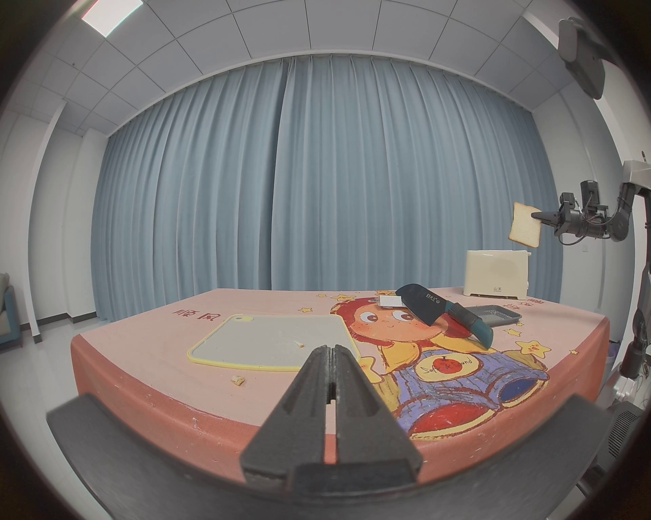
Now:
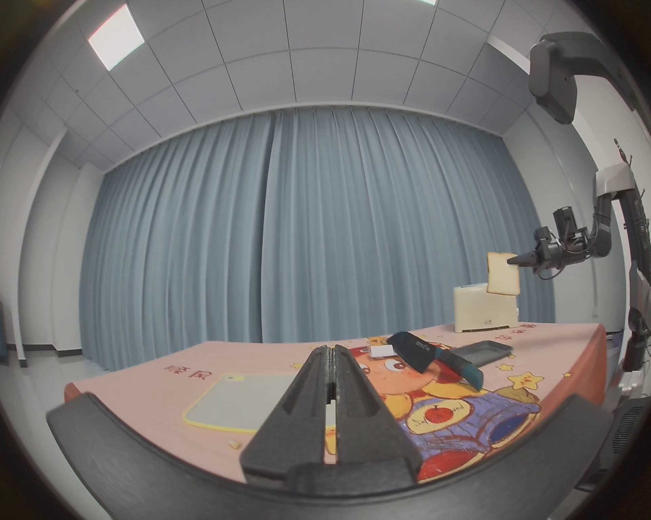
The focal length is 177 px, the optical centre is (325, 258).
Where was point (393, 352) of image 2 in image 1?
[401, 304]
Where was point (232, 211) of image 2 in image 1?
[242, 161]
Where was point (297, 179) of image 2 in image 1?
[311, 128]
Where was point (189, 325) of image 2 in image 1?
[199, 277]
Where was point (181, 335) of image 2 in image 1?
[192, 285]
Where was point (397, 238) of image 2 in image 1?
[412, 196]
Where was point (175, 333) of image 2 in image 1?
[186, 284]
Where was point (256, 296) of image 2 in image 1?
[265, 246]
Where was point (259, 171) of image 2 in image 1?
[270, 119]
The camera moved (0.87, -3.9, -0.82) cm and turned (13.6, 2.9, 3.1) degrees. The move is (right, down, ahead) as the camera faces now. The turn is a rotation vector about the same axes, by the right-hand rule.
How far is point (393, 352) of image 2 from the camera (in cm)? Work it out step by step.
Match in image 1: (401, 304)
Lens distortion: too large to triangulate
Estimated depth ~ 40.5 cm
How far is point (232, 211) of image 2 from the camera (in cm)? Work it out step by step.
Match in image 1: (242, 161)
Lens distortion: too large to triangulate
Estimated depth ~ 124.1 cm
